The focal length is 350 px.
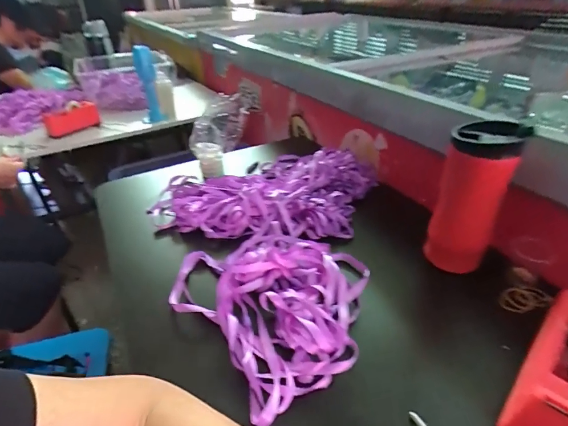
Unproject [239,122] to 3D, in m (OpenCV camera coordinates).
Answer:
(-0.087, -0.178, 0.697)

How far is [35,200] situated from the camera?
2131mm

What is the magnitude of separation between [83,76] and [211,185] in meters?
1.006

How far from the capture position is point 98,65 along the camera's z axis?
1.495 m

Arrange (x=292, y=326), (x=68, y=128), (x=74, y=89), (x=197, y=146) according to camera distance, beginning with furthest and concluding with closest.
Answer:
(x=74, y=89), (x=68, y=128), (x=197, y=146), (x=292, y=326)

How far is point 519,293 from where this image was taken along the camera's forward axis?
1.474ft

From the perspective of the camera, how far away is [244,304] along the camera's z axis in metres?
0.447

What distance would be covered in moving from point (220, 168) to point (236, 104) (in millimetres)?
150

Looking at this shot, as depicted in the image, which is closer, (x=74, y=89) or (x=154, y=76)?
(x=154, y=76)

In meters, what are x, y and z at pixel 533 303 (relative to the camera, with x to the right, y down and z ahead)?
(0.308, 0.112, 0.436)

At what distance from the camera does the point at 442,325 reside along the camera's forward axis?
537 millimetres

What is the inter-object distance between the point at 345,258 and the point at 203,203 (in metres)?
0.267

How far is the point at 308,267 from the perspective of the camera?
470 millimetres

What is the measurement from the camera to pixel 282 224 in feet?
1.879

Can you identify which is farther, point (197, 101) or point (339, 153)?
point (197, 101)

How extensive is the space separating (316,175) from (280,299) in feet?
0.973

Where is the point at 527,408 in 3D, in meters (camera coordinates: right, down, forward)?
(0.195, 0.157, 0.284)

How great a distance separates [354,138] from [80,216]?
1577 millimetres

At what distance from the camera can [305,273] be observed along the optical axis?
0.459 metres

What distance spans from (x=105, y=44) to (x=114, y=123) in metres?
0.740

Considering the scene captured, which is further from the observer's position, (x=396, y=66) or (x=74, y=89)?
(x=74, y=89)

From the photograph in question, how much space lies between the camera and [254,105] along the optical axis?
4.194ft

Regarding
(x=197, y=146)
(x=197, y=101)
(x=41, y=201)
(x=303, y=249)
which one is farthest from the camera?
(x=41, y=201)
